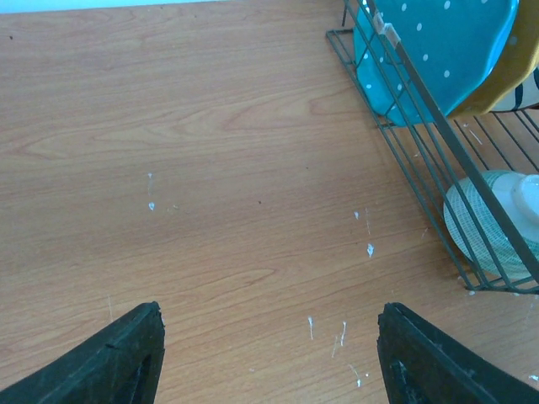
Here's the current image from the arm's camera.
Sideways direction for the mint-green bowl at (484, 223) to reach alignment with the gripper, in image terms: left.
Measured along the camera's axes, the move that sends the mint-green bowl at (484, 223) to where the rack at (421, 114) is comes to 5.1 centimetres left, 10.2 centimetres up and 1.4 centimetres forward.
